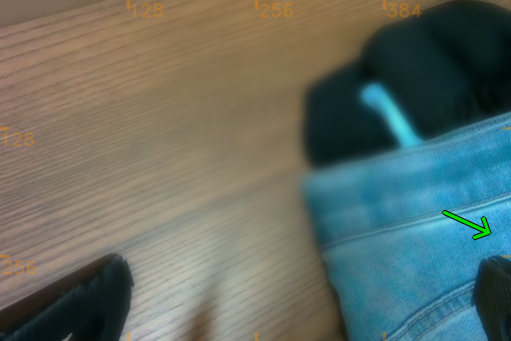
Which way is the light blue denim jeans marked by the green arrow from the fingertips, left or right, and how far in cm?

right by 8.9

